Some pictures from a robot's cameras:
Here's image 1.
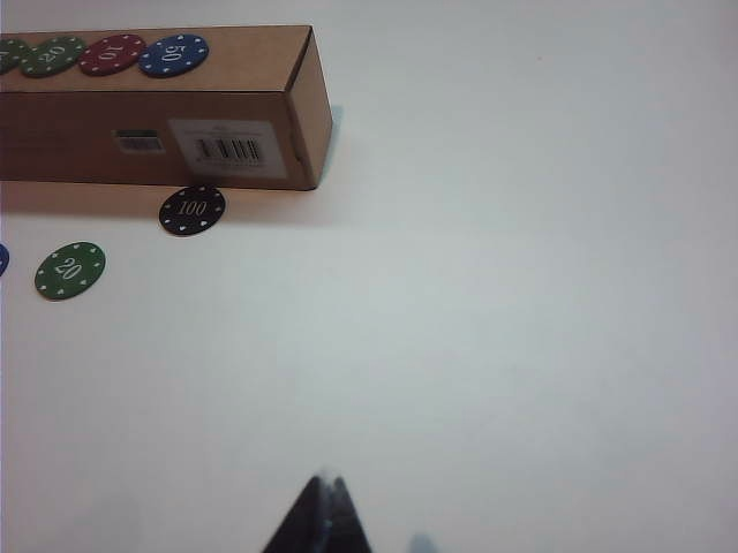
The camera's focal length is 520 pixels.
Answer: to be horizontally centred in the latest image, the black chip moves right.
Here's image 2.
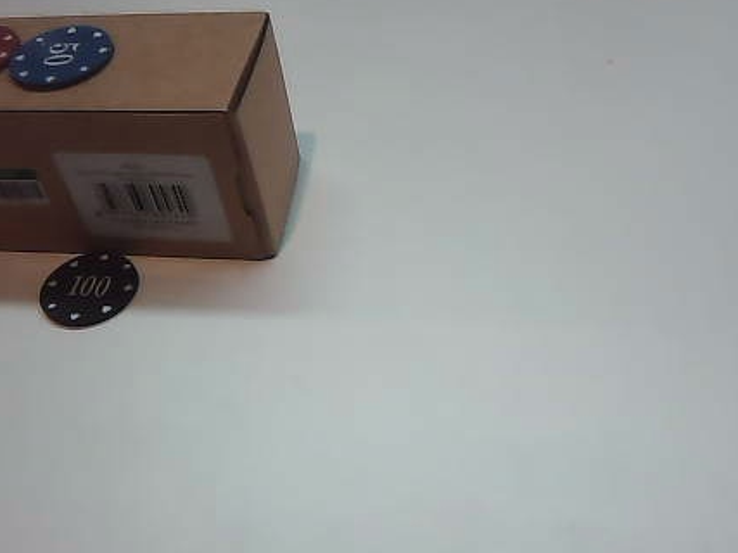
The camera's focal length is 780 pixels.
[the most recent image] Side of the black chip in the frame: left.
